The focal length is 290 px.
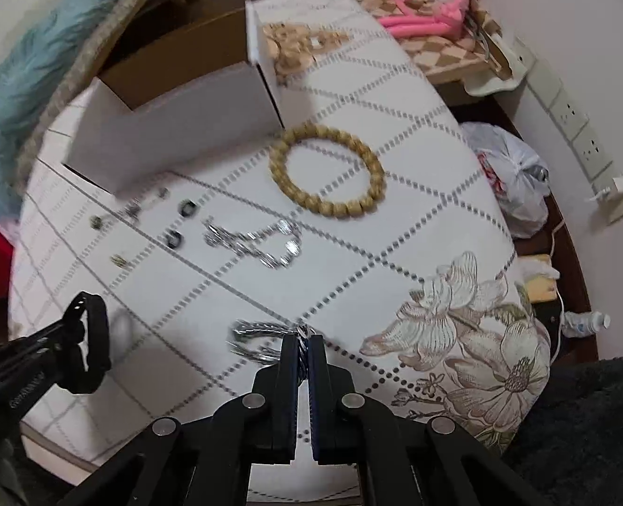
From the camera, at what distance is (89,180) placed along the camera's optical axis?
20.3cm

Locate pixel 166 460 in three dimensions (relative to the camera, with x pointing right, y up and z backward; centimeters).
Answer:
(-3.1, -4.4, -4.4)

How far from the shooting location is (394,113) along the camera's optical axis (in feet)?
0.654

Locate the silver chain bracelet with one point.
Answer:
[252,333]

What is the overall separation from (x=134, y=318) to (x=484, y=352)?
242 millimetres

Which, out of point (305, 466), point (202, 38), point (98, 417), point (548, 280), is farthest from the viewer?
point (548, 280)

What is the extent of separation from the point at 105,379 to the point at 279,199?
20.4cm

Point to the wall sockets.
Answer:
[581, 133]

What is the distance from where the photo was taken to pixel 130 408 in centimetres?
16.7

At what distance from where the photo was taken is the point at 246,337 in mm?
169

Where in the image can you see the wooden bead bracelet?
(327, 171)

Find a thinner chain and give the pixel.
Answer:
(257, 243)

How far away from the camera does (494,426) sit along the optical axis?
0.408ft

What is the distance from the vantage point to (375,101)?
0.206 metres

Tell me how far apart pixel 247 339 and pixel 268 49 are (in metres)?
0.257

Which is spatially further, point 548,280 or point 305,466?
point 548,280

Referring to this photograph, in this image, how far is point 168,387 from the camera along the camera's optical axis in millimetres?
167

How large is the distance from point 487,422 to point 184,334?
203 mm

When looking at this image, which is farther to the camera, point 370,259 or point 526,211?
point 526,211

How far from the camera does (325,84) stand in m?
0.221

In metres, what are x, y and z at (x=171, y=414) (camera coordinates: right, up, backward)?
(-0.097, -0.111, -0.161)
